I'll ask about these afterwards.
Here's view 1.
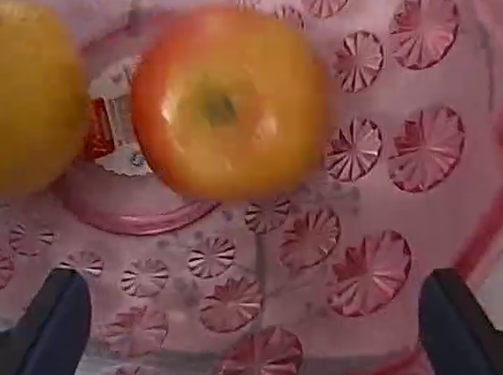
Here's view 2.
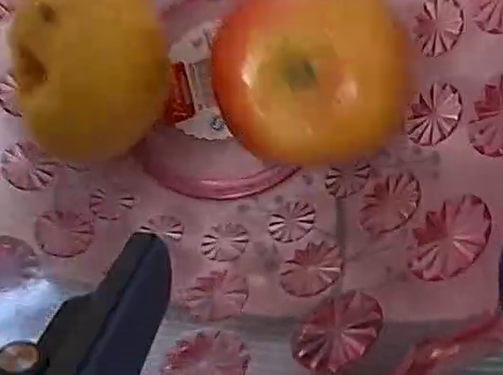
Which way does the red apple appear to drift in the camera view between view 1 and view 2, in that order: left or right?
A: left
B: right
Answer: B
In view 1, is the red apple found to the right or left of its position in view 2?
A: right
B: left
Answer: B
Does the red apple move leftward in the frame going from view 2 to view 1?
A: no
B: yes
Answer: B
